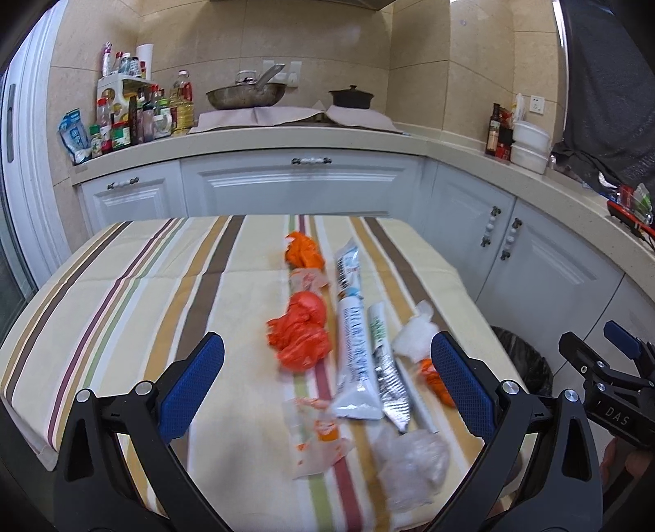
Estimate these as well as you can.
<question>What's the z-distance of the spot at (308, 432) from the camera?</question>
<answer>Roughly 17.3 centimetres.</answer>
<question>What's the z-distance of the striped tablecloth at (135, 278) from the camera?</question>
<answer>Roughly 31.1 centimetres.</answer>
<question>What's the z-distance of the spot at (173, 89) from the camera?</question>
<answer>Roughly 68.7 centimetres.</answer>
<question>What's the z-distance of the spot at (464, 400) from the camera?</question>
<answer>Roughly 7.3 centimetres.</answer>
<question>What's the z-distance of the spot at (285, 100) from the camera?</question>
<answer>Roughly 103.3 centimetres.</answer>
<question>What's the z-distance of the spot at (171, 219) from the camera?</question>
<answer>Roughly 50.2 centimetres.</answer>
